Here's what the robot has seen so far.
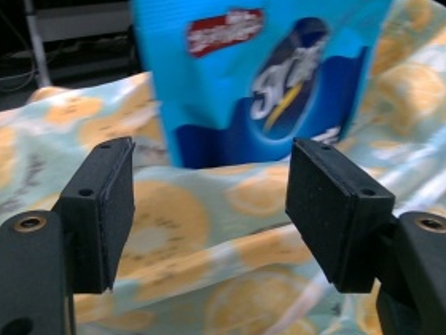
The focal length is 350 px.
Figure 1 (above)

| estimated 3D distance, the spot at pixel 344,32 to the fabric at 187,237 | 155 mm. |
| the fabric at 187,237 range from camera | 134 mm. |
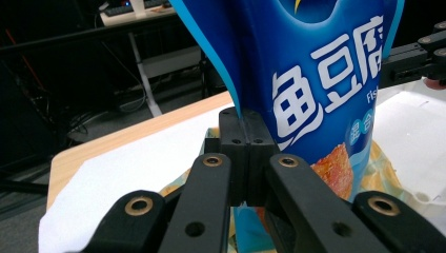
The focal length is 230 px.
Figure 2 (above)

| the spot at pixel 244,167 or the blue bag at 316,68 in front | The spot at pixel 244,167. |
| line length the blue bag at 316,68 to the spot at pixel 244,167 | 70 mm. |
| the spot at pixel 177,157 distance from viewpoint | 426 mm. |
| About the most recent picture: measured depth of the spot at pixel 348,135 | 154 mm. |
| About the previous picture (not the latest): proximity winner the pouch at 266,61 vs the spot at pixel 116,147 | The spot at pixel 116,147. |
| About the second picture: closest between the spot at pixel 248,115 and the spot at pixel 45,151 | The spot at pixel 248,115. |
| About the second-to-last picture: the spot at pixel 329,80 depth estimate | 214 mm. |
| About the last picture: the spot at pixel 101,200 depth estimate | 362 mm. |
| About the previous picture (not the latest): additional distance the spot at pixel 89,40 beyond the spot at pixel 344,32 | 1898 mm. |
